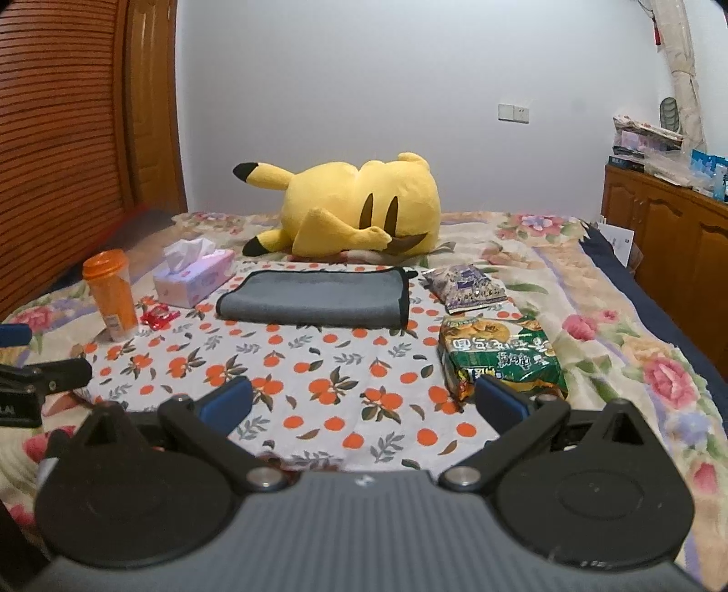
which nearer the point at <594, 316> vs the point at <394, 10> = point at <594, 316>
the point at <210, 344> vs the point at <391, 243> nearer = point at <210, 344>
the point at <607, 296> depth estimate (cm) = 58.6
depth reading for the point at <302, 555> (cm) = 3.7
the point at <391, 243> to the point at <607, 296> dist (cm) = 49.7
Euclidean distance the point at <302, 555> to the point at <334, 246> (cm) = 70.1
